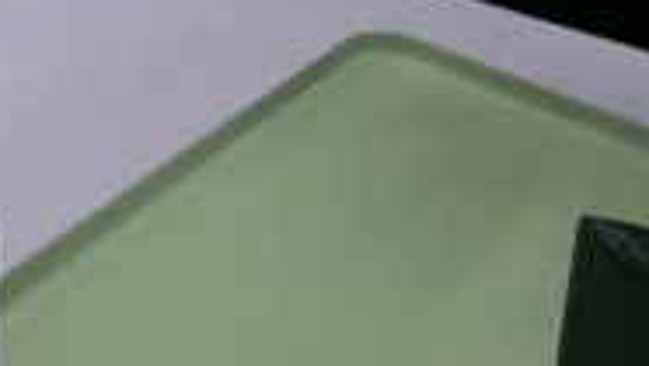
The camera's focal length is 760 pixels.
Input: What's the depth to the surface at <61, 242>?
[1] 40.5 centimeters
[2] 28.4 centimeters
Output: 2
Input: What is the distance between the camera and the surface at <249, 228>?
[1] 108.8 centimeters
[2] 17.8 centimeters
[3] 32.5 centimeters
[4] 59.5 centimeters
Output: 3
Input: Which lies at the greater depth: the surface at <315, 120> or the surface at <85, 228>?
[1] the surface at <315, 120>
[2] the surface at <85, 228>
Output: 1
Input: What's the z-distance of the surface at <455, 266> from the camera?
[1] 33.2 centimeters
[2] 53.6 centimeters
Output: 1
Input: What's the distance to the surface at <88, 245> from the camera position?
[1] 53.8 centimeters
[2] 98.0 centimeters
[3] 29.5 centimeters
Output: 3
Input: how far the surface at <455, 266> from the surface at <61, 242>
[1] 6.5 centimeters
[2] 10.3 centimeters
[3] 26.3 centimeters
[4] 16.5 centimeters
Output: 4
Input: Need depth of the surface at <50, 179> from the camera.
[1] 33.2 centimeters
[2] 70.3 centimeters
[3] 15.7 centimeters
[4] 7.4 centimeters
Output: 1
